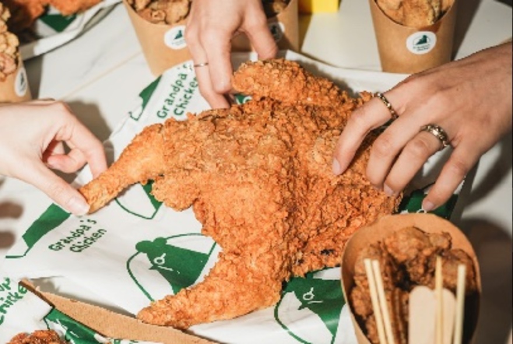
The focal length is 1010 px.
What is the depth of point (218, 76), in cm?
89.0
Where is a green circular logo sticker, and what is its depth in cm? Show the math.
Pixel: (21, 83)
Edges: (20, 96), (22, 67)
Size in pixels = √((22 − 20)² + (96 − 67)²) = 29 px
Actual size ≈ 2.8 cm
Distance from the camera = focal length × actual size ÷ size in pixels = 1010 × 2.8 ÷ 29 = 97.5 cm
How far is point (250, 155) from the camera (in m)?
0.78
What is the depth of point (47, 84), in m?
1.05
